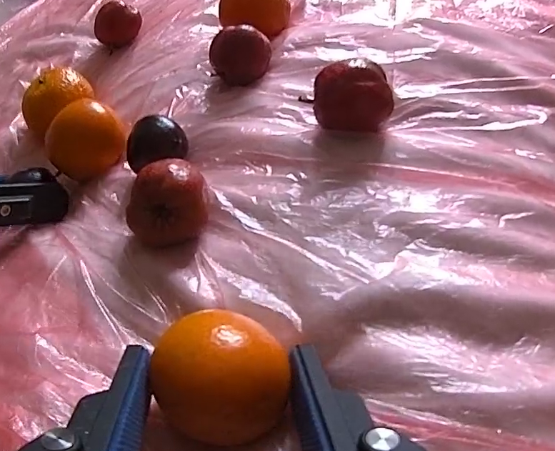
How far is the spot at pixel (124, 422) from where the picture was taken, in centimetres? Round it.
8 cm, roughly.

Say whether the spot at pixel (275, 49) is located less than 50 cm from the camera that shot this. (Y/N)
Y.

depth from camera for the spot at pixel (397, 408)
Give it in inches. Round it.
I'd say 4 in.

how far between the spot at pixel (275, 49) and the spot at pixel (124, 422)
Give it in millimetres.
The distance is about 207 mm.

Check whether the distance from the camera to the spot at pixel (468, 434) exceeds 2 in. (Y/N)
Y.

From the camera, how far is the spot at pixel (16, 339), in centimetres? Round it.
About 13 cm from the camera.

